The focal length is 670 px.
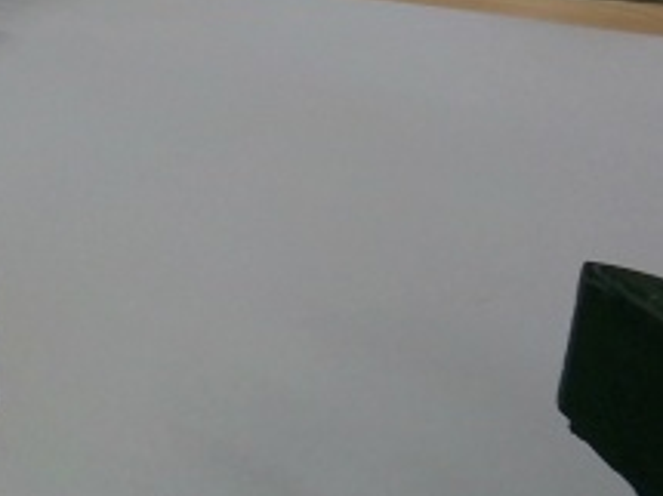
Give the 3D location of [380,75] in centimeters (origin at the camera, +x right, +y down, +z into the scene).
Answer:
(2.3, -8.8, 34.8)

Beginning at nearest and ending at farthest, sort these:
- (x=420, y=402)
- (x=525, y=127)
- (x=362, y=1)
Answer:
(x=420, y=402) → (x=525, y=127) → (x=362, y=1)

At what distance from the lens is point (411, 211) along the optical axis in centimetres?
26.1

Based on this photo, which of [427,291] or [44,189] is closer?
[427,291]

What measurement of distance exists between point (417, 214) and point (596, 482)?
113 millimetres

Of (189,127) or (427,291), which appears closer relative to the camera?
(427,291)

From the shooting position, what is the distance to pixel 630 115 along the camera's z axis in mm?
308

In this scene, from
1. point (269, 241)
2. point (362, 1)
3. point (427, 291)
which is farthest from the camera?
point (362, 1)

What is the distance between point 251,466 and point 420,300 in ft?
0.262

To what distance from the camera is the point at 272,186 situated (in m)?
0.277

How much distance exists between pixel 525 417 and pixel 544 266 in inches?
2.49

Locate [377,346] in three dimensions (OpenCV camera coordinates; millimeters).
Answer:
(13, 30, 209)

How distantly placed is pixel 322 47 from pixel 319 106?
0.068 metres

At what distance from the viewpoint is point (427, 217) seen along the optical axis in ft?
0.848

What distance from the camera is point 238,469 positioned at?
17.7 cm

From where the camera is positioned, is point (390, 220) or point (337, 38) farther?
point (337, 38)

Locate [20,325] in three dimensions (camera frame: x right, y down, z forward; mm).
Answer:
(-107, 27, 218)

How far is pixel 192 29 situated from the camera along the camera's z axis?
0.410m

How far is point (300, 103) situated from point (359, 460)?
19.7 cm

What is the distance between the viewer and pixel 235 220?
0.259m

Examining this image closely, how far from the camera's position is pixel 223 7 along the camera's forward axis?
0.435m

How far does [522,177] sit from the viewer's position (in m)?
0.276

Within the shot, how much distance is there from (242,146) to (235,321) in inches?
4.31
